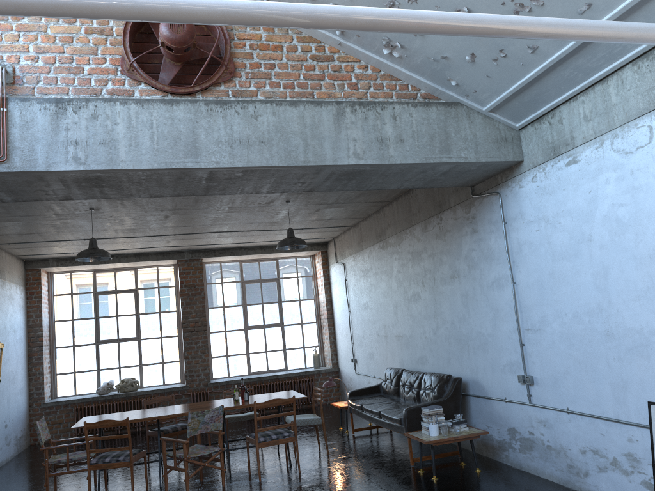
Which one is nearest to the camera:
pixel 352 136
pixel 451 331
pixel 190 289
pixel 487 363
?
pixel 352 136

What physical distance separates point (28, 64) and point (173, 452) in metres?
4.77

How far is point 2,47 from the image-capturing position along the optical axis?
5072mm

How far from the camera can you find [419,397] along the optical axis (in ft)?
27.2

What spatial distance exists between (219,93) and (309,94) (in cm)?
91

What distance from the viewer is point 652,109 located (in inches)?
178

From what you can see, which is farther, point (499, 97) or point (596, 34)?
point (499, 97)

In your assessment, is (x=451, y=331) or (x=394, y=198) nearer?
(x=451, y=331)

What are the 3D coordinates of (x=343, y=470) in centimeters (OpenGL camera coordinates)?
(21, -290, -729)

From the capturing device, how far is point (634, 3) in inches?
162

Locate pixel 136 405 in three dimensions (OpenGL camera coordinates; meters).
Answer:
(-4.14, -3.46, -12.29)

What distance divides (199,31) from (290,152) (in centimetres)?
166

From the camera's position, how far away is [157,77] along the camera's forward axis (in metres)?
5.64

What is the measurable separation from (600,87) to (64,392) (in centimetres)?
1242

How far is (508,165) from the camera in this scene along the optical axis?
20.8 feet

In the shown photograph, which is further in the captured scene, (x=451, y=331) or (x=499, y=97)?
(x=451, y=331)

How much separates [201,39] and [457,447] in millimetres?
6218

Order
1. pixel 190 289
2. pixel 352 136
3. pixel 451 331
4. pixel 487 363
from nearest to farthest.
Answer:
pixel 352 136 → pixel 487 363 → pixel 451 331 → pixel 190 289

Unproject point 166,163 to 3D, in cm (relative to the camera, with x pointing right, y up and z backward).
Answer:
(-147, 74, -518)

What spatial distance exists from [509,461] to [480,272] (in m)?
2.30

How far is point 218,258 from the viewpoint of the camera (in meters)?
13.6

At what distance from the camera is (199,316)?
13130 mm

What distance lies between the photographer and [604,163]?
5036mm
